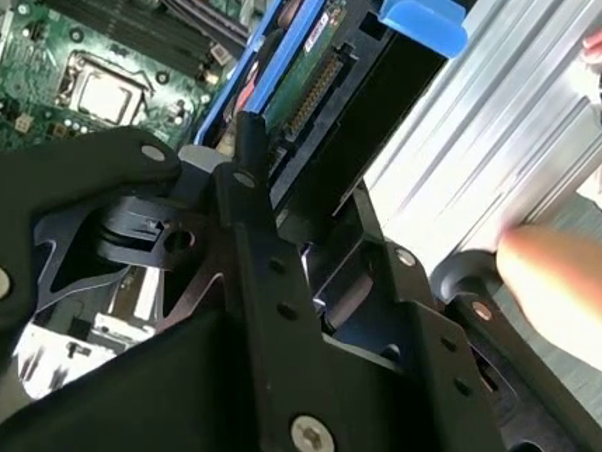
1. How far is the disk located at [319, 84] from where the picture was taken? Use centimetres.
13.4 cm or so.
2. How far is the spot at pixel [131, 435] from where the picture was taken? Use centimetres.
6.3 cm or so.
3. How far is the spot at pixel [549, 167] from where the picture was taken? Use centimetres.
53.3 cm or so.
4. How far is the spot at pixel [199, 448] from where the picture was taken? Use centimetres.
6.6 cm or so.
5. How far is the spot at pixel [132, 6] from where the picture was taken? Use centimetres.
40.7 cm or so.
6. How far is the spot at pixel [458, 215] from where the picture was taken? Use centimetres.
55.7 cm or so.
